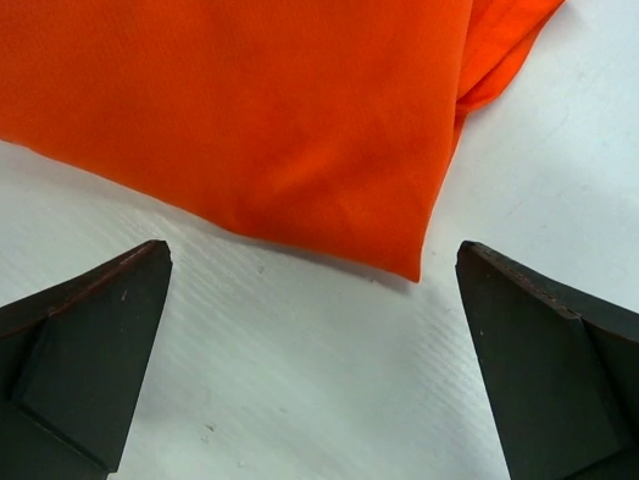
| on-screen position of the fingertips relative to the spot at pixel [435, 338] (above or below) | above |
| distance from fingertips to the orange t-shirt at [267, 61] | 2.4 inches |
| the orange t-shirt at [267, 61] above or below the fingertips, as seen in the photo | above |
